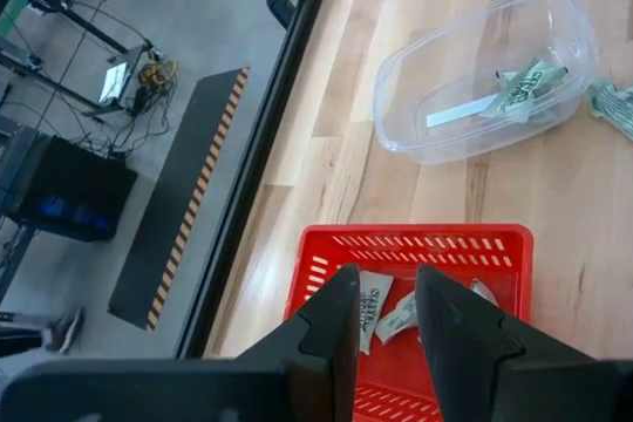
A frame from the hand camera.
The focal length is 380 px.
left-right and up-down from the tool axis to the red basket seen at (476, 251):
Right 6 cm / down 4 cm.
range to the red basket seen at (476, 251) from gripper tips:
13 cm.
